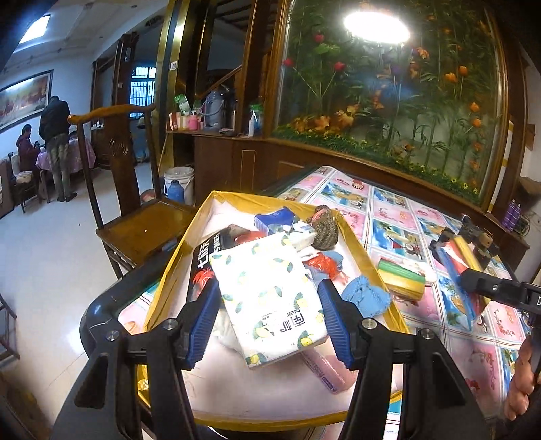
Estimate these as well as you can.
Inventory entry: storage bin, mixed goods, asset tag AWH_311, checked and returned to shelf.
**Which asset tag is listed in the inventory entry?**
The asset tag listed is AWH_311.

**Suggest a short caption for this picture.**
A robotic gripper picks through a box of mixed items in a wood-trimmed room.

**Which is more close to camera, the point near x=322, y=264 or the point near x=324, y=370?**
point near x=324, y=370

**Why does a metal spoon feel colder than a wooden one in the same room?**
Metal conducts heat away from your hand faster than wood does, so it feels colder even at the same temperature.

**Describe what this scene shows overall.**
Black gripper fingers reach toward a patterned white item over a yellow-edged box of assorted things. The box sits by a table with a colourful patterned covering, in a room with wooden furniture and a large panel of painted plants and flowers. In the background on the left, a person in dark clothing stands near another table.

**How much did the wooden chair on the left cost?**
The photo can't tell me that.

